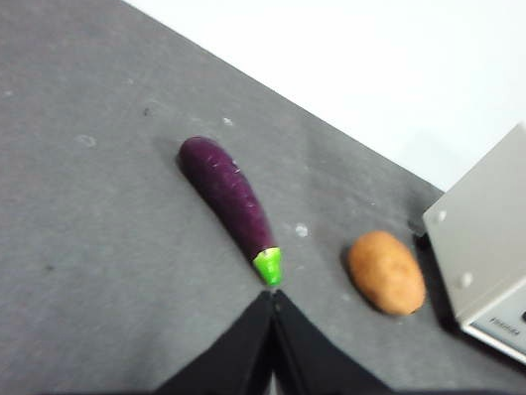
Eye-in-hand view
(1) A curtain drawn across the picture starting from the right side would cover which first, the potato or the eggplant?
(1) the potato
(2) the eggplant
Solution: 1
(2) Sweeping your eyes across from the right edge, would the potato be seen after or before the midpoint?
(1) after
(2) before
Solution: 2
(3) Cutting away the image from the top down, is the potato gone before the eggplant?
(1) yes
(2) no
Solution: 2
